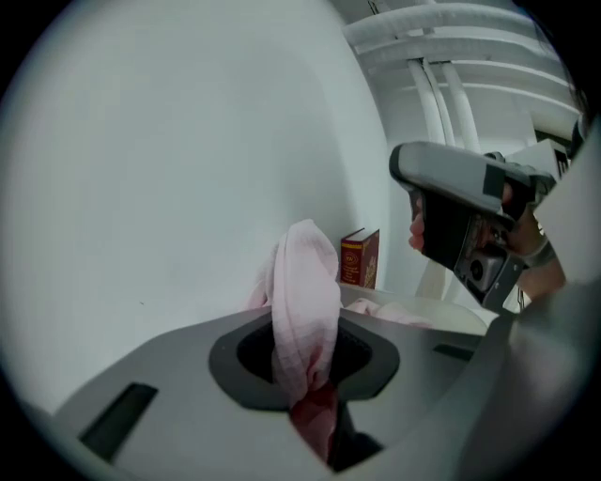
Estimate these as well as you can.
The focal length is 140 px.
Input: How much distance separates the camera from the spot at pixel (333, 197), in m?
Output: 0.271 metres.
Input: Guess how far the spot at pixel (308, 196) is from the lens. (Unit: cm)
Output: 21.3 centimetres.
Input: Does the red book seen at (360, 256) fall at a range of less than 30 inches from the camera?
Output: Yep.
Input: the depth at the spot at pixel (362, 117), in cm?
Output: 38.4 centimetres.
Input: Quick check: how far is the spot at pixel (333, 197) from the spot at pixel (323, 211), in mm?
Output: 47 millimetres.
